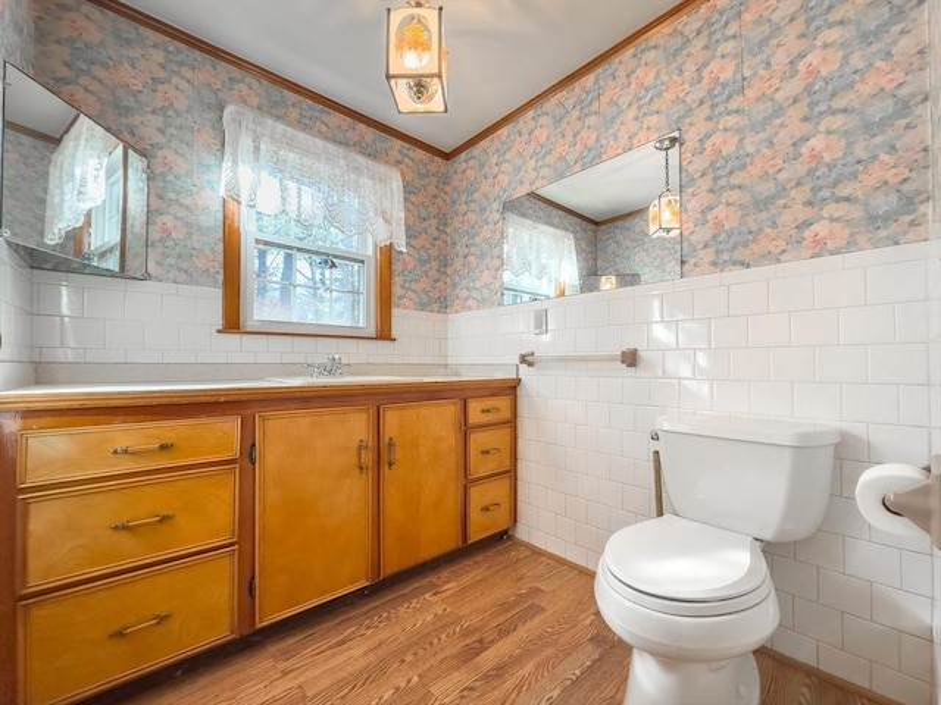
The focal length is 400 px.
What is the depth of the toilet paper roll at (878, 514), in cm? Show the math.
Edges: (893, 462), (893, 535)
Actual size: about 12.5 cm
Size in the image = 535 - 462 = 73 px
Depth = focal length * actual size / size in the image = 400 * 12.5 / 73 = 68.5 cm
